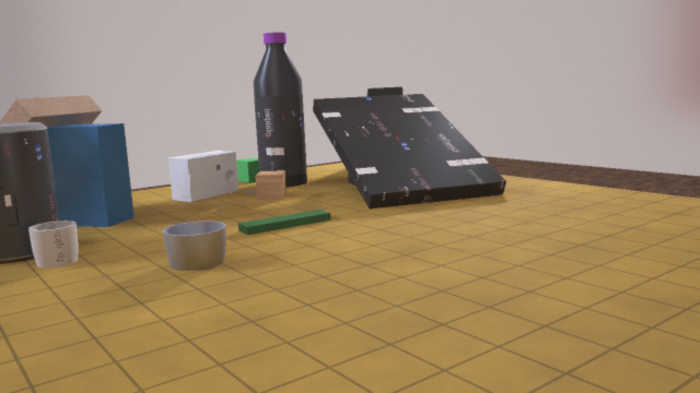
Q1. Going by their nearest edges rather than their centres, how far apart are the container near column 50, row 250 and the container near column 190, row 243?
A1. 7.8 cm

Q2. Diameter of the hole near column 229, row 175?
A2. 1.5 cm

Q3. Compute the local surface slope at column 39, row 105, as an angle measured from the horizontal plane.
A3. 48°

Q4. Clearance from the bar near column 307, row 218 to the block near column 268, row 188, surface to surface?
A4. 11.2 cm

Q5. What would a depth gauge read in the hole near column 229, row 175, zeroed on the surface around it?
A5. 0.7 cm

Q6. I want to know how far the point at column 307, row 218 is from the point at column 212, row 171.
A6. 21.4 cm

